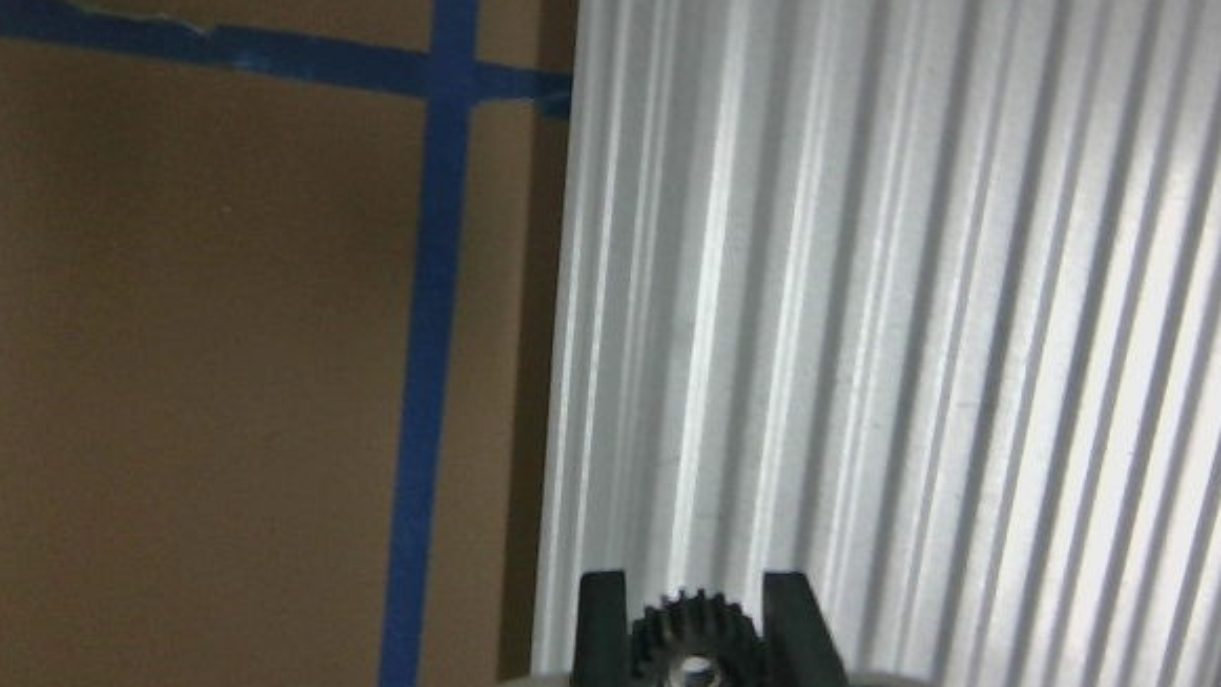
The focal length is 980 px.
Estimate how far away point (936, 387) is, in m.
0.240
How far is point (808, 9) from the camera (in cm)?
21.9
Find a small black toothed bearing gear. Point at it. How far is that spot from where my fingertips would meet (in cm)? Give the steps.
Where the fingertips would meet: at (694, 633), depth: about 16.0 cm
Small black toothed bearing gear: at (694, 643), depth: about 13.8 cm
Forward = object depth - fingertip depth = 13.8 - 16.0 = -2.2 cm
Right of the fingertips: about -0.2 cm
Down from the fingertips: about -0.6 cm
Straight-line distance = sqrt(forward^2 + right^2 + down^2) = sqrt((-2.2)^2 + (-0.2)^2 + (-0.6)^2) = 2.3 cm
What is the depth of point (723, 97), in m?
0.223
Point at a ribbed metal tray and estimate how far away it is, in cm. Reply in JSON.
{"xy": [923, 332], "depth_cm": 23.7}
